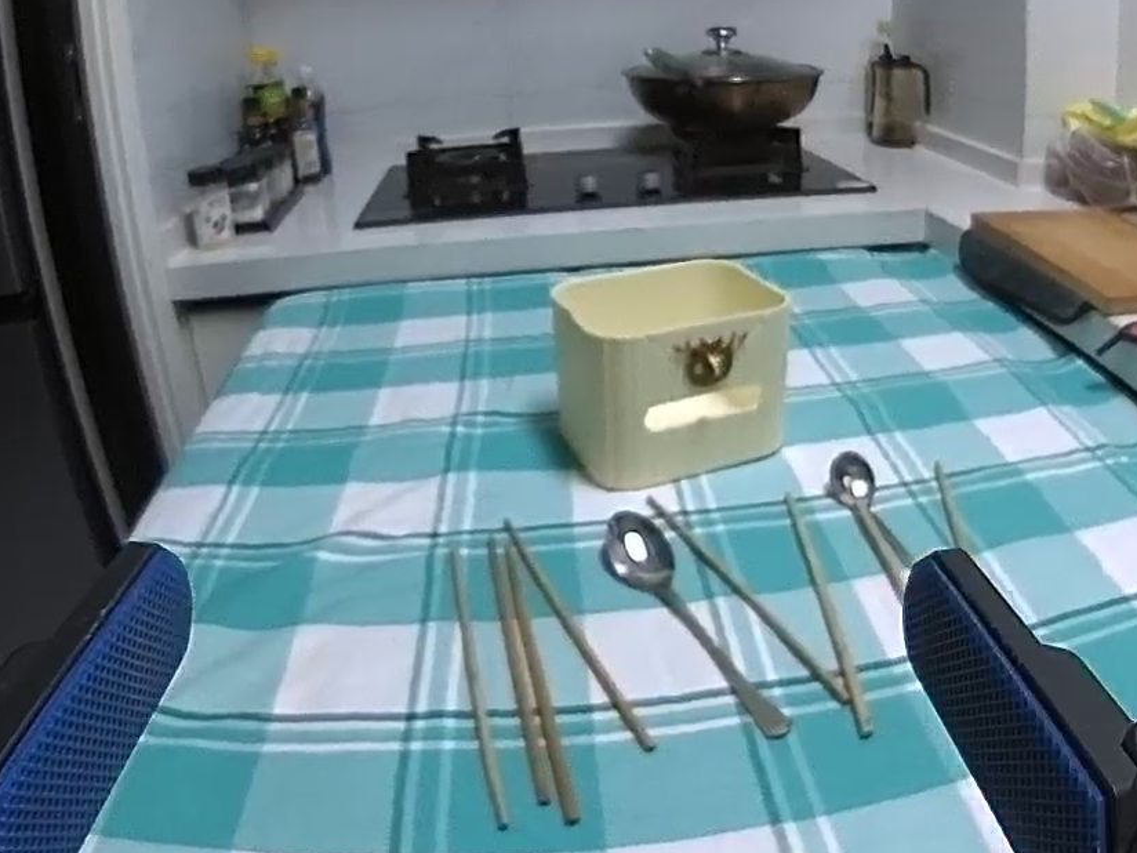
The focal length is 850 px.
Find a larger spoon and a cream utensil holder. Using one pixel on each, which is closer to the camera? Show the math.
Larger spoon: at (687, 614), depth ≈ 47.7 cm
Cream utensil holder: at (669, 380), depth ≈ 59.2 cm
Depths: 47.7 < 59.2
Closer to the camera: larger spoon
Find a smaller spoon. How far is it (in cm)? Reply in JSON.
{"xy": [856, 492], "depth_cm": 57.8}
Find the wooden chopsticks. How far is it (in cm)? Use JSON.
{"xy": [534, 670], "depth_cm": 44.8}
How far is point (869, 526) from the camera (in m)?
0.54
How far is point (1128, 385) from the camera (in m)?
0.68
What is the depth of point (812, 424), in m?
0.68
